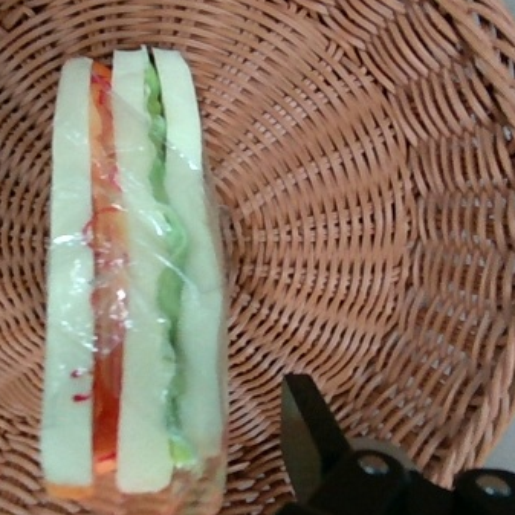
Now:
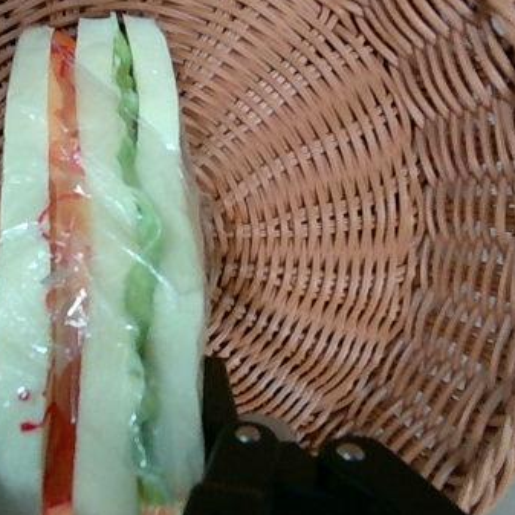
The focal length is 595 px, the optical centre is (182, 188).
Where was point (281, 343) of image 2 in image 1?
[291, 334]
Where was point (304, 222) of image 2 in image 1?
[312, 228]
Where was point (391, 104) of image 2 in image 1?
[389, 126]
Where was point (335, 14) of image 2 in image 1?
[341, 48]
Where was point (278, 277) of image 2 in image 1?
[289, 276]
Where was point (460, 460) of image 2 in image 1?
[445, 435]
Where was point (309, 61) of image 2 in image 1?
[318, 88]
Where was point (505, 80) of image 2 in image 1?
[486, 110]
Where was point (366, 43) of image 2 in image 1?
[367, 73]
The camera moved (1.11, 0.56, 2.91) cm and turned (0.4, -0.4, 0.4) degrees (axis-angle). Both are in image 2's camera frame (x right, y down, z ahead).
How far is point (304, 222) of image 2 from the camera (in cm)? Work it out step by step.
In image 1: (312, 228)
Lens distortion: small
With the camera's turn undone = (312, 228) rotated by (-0.4, 0.4, -0.4) degrees = (317, 231)
Disparity in x = 317 - 304 = 13 px
Pixels from centre = 317 - 182 = 135 px
Depth = (focal length * move right - pixels from centre * move ahead) / disparity = (595 * 1.11 - 135 * 2.91) / 13 = (660.45 - 392.85) / 13 = 267.6 / 13 = 20.6 cm
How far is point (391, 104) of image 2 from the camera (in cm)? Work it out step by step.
In image 1: (389, 126)
Lens distortion: small
With the camera's turn undone = (389, 126) rotated by (-0.4, 0.4, -0.4) degrees = (393, 129)
Disparity in y = 129 - 104 = 25 px
Pixels from centre = 129 - 188 = -59 px
Depth = (focal length * move down - pixels from centre * move ahead) / disparity = (595 * 0.56 - (-59) * 2.91) / 25 = (333.2 - (-171.69)) / 25 = 504.89 / 25 = 20.2 cm
